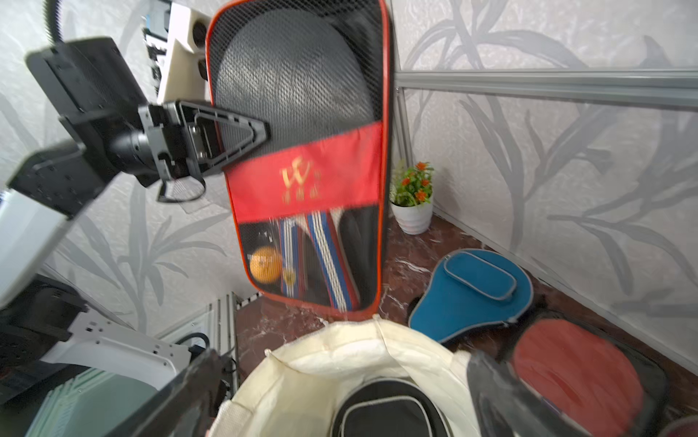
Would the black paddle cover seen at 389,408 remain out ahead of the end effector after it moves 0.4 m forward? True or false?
False.
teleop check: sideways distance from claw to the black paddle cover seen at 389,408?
0.083 m to the right.
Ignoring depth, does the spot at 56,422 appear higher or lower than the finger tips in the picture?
Lower.
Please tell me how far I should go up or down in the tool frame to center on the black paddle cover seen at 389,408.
0.373 m down.
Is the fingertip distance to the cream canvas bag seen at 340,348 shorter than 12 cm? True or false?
False.
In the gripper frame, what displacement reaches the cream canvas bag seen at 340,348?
0.002 m to the left, 0.183 m down, 0.145 m forward.
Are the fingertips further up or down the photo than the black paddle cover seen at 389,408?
Up.
